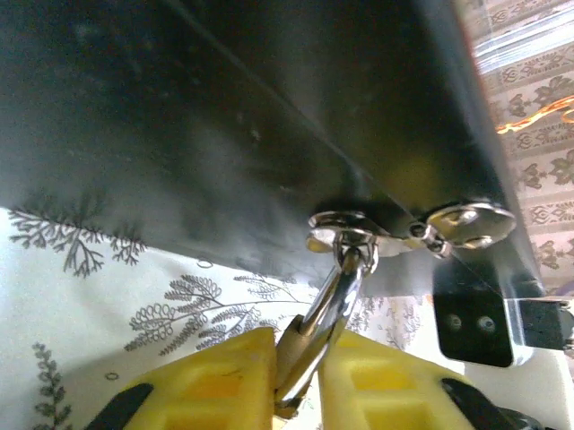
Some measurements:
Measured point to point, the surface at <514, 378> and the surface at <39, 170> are 21.5 centimetres apart.
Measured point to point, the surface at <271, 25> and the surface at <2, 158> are 5.0 centimetres apart.
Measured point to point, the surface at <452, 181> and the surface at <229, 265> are 7.9 centimetres apart.
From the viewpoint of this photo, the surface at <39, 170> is 5.7 centimetres away.
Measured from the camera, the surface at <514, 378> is 17.5 centimetres away.
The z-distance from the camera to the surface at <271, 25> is 3.2 centimetres.
